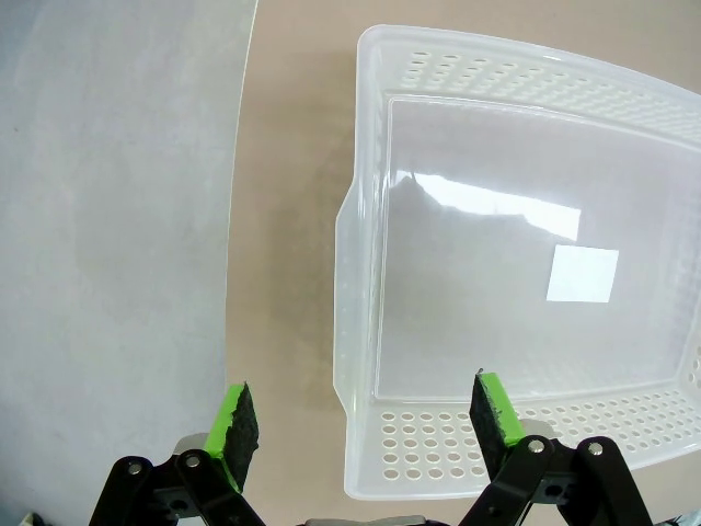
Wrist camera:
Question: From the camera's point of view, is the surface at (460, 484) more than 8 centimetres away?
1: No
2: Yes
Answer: 2: Yes

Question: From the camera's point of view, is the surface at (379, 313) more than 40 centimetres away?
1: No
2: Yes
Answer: 1: No

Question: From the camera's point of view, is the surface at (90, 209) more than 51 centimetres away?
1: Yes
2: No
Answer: 1: Yes

